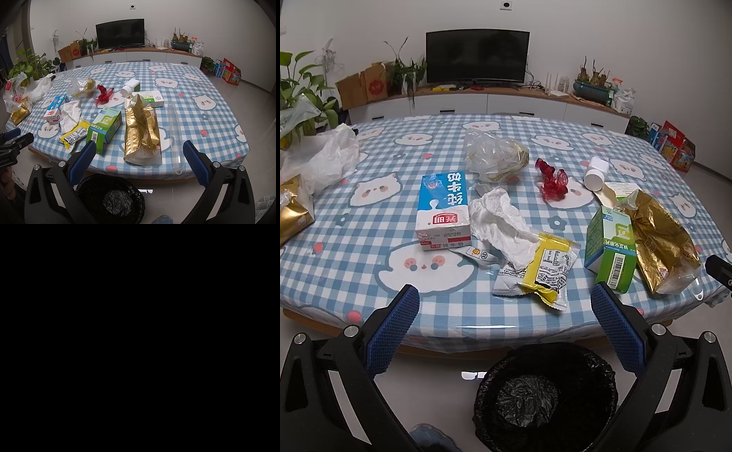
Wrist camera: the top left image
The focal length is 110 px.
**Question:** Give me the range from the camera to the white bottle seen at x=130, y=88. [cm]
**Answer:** approx. 34.2 centimeters

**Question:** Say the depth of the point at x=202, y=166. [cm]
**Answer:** approx. 6.4 centimeters

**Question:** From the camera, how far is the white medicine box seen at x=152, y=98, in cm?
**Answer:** approx. 31.8 centimeters

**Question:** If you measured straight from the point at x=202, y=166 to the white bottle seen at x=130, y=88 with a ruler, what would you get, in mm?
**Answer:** approx. 314 millimeters

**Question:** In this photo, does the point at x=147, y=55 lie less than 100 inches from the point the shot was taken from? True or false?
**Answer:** true

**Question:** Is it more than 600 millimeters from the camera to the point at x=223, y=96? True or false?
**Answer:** true

